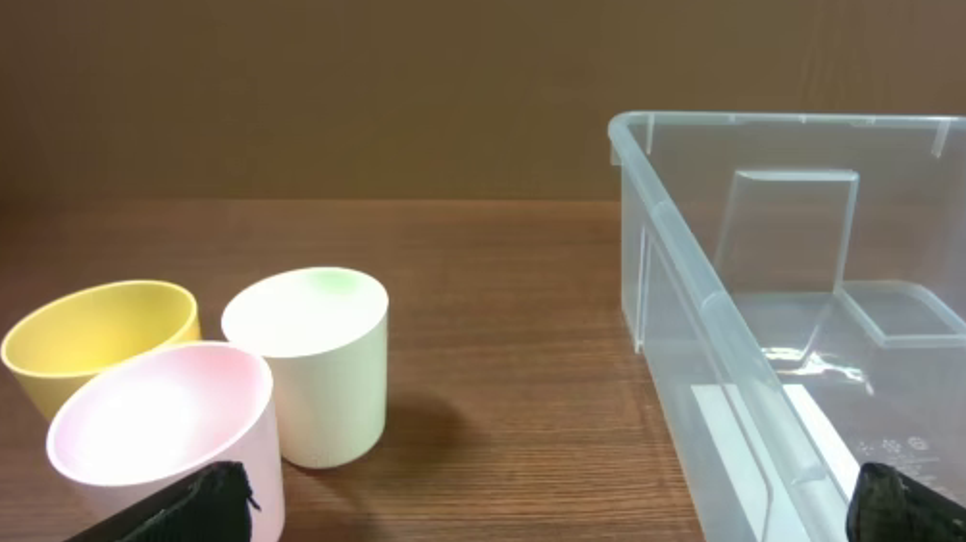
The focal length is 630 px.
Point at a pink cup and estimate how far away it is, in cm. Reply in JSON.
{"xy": [168, 433], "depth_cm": 27.6}
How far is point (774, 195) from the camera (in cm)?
43.8
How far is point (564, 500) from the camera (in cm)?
30.7
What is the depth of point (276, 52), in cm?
54.1
